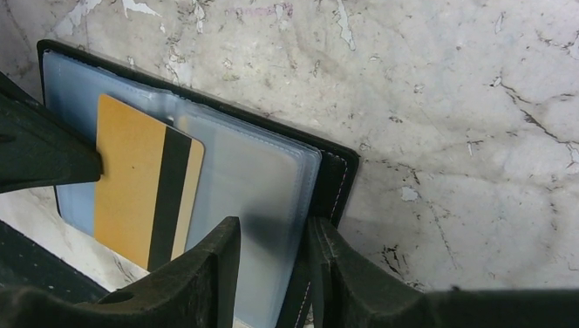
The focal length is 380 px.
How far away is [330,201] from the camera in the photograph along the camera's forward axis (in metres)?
0.145

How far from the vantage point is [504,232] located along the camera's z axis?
0.410 ft

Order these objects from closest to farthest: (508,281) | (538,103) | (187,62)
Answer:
(538,103) < (508,281) < (187,62)

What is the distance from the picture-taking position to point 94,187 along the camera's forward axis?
7.36 inches

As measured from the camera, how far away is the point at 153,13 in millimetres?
152

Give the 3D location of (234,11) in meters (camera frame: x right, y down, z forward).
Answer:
(-0.020, -0.055, 0.138)

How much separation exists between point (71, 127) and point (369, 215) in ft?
0.446

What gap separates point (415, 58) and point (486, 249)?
0.070m

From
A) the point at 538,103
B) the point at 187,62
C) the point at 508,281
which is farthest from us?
the point at 187,62

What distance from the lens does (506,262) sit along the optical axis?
0.420 feet

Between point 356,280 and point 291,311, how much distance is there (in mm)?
100

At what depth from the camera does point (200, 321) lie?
0.080 metres

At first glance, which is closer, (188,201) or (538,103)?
(538,103)

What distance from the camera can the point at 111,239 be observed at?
0.195m

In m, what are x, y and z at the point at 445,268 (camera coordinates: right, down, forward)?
(0.058, 0.039, 0.138)

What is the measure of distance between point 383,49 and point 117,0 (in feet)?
0.364

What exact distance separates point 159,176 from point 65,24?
0.270 ft

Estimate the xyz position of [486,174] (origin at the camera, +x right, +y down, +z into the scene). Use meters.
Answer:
(0.064, 0.004, 0.121)

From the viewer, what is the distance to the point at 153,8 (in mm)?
151

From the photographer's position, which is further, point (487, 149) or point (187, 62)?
point (187, 62)

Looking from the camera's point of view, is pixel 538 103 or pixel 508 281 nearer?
pixel 538 103

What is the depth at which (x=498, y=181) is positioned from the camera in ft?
0.394

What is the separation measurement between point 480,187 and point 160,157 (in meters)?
0.124
